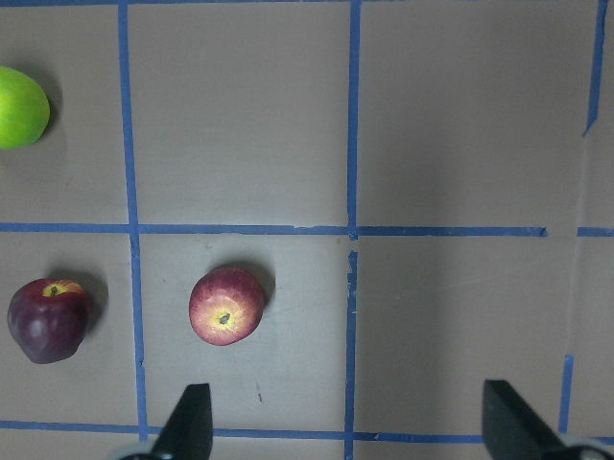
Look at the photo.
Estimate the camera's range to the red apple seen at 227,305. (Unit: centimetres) 42.1 centimetres.
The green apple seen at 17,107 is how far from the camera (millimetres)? 409 millimetres.
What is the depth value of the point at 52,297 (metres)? 0.433 metres.
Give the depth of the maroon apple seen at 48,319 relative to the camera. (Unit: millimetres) 424 millimetres.
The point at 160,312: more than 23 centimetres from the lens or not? Yes.
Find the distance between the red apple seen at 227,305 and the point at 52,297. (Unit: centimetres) 17.3 centimetres.
